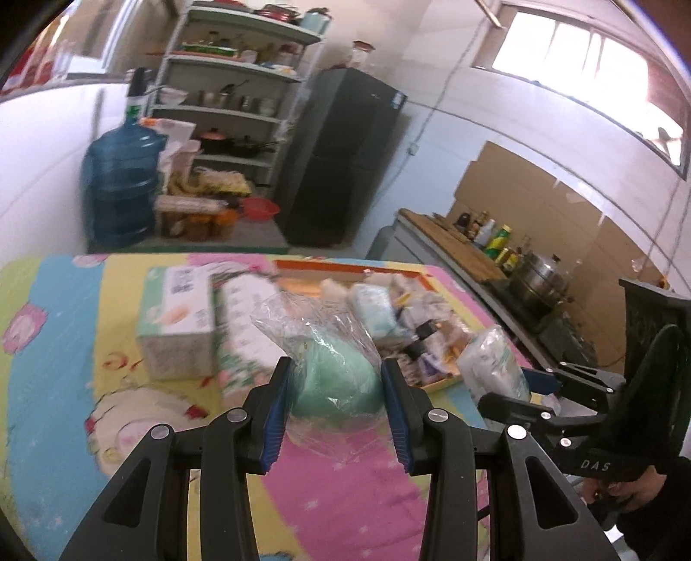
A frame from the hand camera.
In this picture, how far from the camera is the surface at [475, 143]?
approx. 4.7 ft

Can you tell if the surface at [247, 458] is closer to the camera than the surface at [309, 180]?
yes

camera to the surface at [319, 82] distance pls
approx. 5.2 ft

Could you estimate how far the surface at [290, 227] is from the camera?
approx. 6.7 ft

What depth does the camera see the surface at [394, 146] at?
approx. 6.6 ft

